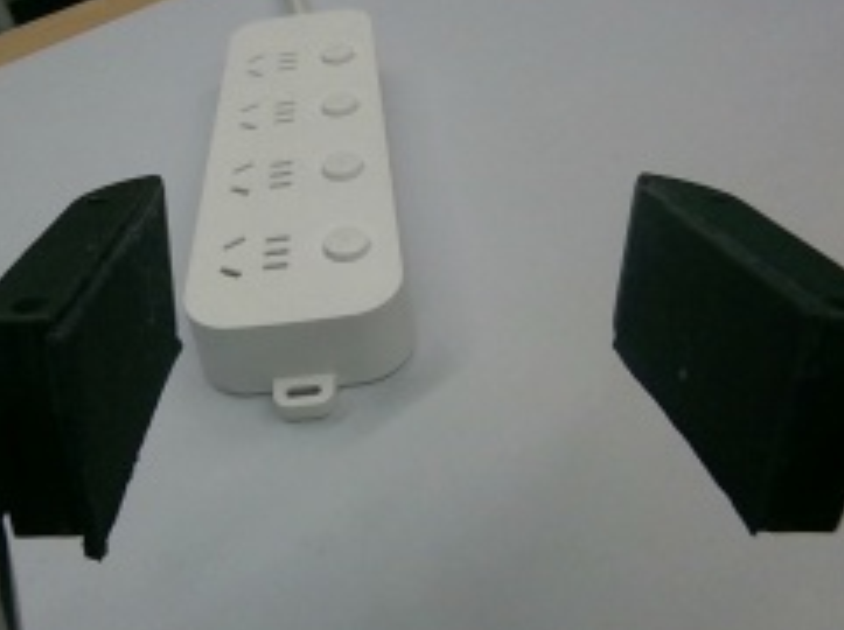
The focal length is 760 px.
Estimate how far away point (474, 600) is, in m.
0.186
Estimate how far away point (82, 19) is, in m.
0.539
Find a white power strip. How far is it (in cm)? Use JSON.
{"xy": [295, 292], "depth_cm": 23.1}
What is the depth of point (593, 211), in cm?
28.5
